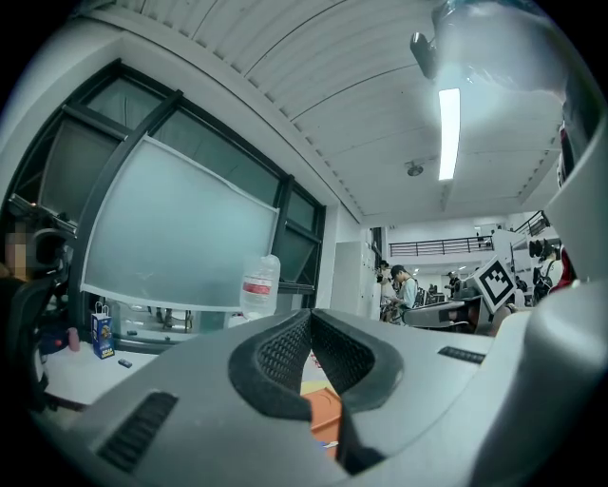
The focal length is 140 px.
> Camera distance of the point at (220,162)? Answer in metres.
It's 1.29 m away.
> what depth is the point at (314,202) at
Answer in metres.
2.48 m, roughly.
> checking depth order, the point at (352,144) or the point at (194,319) nearer the camera?
I'd say the point at (194,319).
> Please identify which of the point at (187,240) and the point at (313,296) is nearest the camera.
It looks like the point at (187,240) is nearer.
> camera to the point at (314,258) distance pls
Answer in metres.
Depth: 2.33 m.
> Distance from the point at (187,240) to the point at (194,319)? Answer in metres.
That's roughly 0.78 m.
